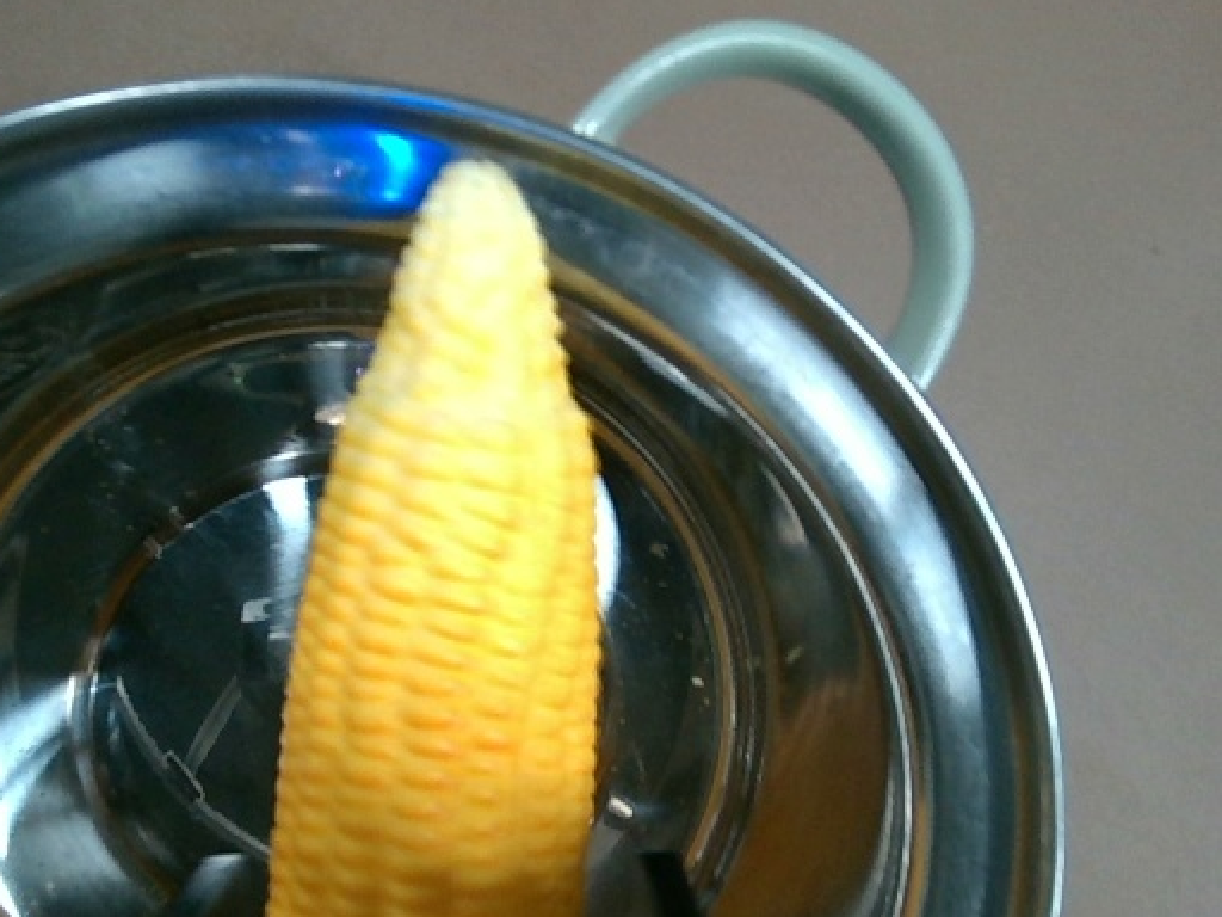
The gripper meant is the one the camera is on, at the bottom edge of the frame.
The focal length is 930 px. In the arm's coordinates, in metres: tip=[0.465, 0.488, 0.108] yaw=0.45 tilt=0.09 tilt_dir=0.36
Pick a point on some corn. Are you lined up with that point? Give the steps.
Corn: pixel (442, 665)
Going straight down, the gripper lands at: (444, 884)
Offset right in the image: about 0.000 m
Offset up in the image: about 0.048 m
Image right, in the arm's axes = (cos(yaw), sin(yaw)) = (cos(0.45), sin(0.45)) = (0.900, 0.435)
Image up, in the arm's axes = (-sin(yaw), cos(yaw)) = (-0.435, 0.900)
Move = offset right * image right + offset up * image up = 0.000 * (0.900, 0.435) + 0.048 * (-0.435, 0.900) = (-0.021, 0.043) m
New position = tip + move = (0.465, 0.488) + (-0.021, 0.043) = (0.444, 0.531) m
Length of the move = sqrt((-0.021)^2 + 0.043^2) = 0.048 m
Lined up (within 0.02 m)? 0.048 >= 0.02, so no
